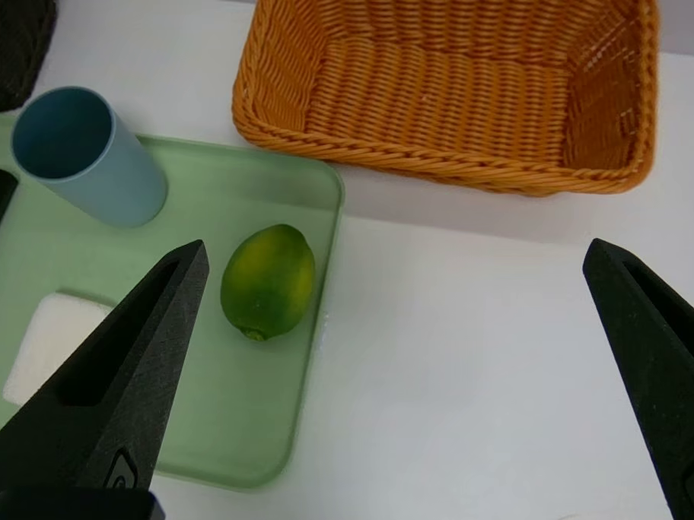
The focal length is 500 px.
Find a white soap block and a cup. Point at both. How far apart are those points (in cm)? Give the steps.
White soap block: at (68, 316), depth ≈ 37.2 cm
Cup: at (78, 150), depth ≈ 38.2 cm
Offset across the image ≈ 12.8 cm
Depth offset = 38.2 − 37.2 = 1.0 cm
Total distance = √(offset across the image² + depth offset²) = √(12.8² + 1.0²) = 12.8 cm
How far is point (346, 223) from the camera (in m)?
0.419
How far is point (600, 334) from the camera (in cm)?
38.6
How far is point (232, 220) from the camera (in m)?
0.420
